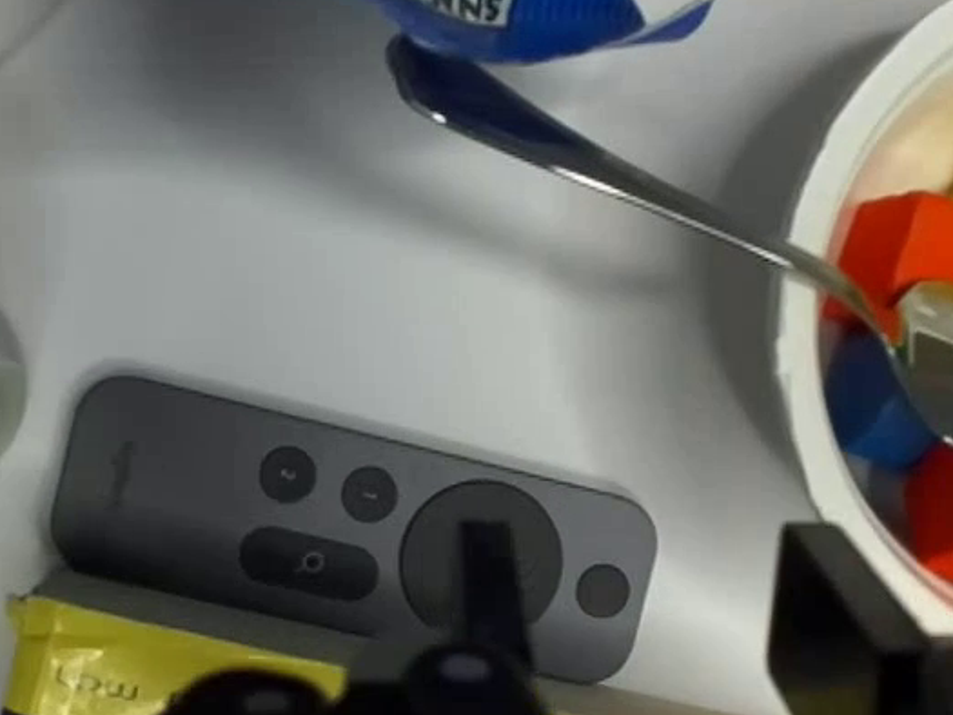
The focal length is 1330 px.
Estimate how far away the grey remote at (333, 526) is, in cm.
31.4
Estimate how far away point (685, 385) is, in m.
0.326
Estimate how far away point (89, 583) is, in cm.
29.2
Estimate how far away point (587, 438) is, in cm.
32.4
